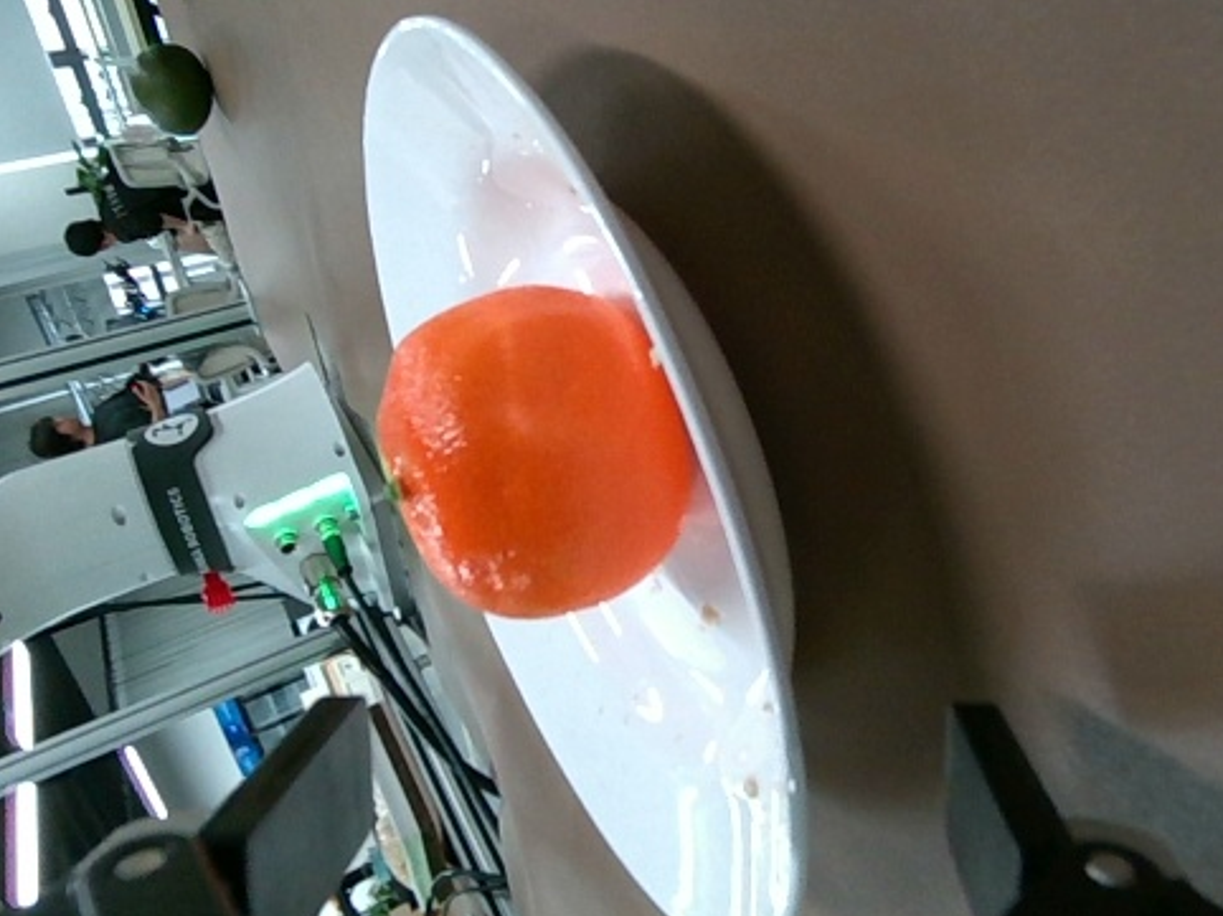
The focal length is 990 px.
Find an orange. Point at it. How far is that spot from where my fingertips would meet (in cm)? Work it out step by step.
Where the fingertips would meet: at (667, 724), depth ≈ 16.4 cm
Orange: at (536, 445), depth ≈ 18.3 cm
Forward = object depth - fingertip depth = 18.3 - 16.4 = 1.9 cm
Right of the fingertips ≈ -2.6 cm
Down from the fingertips ≈ -4.5 cm
Distance = √(forward² + right² + down²) = √(1.9² + (-2.6)² + (-4.5)²) = 5.5 cm
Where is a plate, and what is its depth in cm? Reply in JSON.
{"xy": [655, 691], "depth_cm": 25.2}
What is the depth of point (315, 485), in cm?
71.0
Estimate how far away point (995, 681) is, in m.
0.150
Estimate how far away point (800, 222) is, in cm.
15.6
